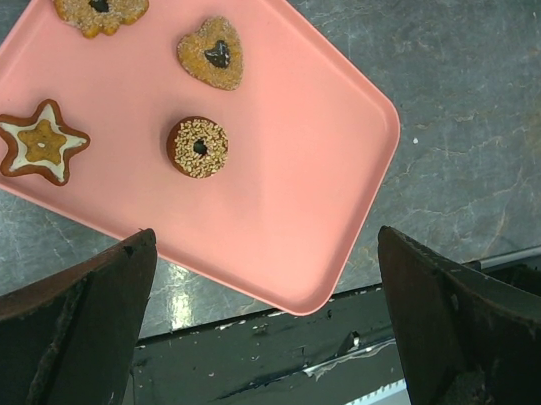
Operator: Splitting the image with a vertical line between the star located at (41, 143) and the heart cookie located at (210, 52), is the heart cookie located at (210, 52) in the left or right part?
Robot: Right.
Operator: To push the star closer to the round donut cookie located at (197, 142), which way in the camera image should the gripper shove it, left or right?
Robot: Right.
